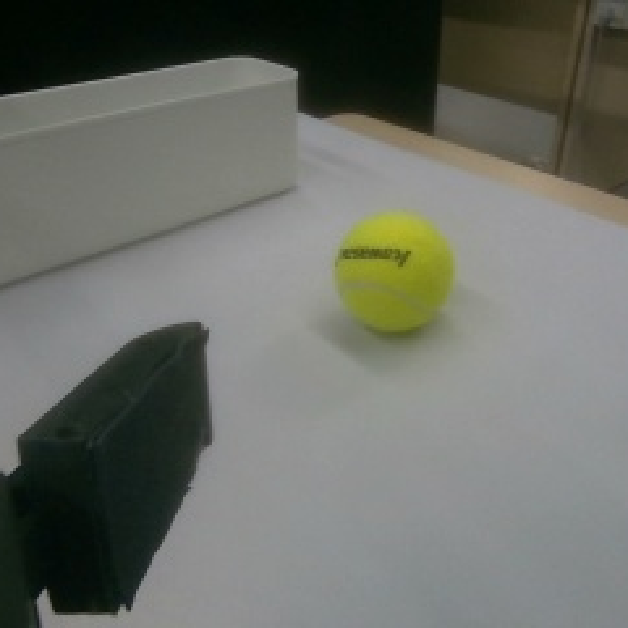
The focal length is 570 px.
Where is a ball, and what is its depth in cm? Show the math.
Pixel: (396, 270)
Edge pixels: (395, 213), (395, 333)
Apparent size = 333 - 213 = 120 px
Real size: about 6.5 cm
Depth = focal length * real size / apparent size = 570 * 6.5 / 120 = 30.9 cm
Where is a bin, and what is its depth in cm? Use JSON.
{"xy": [87, 160], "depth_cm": 36.9}
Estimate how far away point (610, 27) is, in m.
1.56
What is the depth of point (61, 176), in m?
0.36
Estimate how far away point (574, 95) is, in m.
1.70
